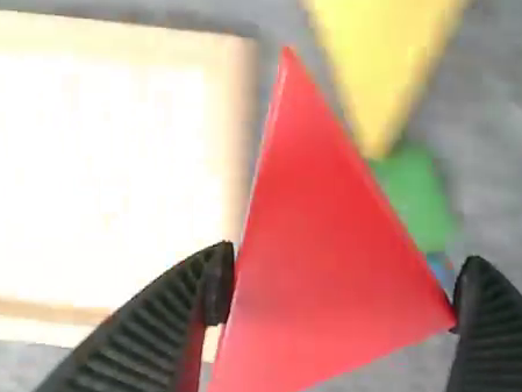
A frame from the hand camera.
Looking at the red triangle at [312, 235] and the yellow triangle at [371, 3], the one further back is the yellow triangle.
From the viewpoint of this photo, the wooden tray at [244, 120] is eighteen centimetres away.
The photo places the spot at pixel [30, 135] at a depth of nineteen centimetres.
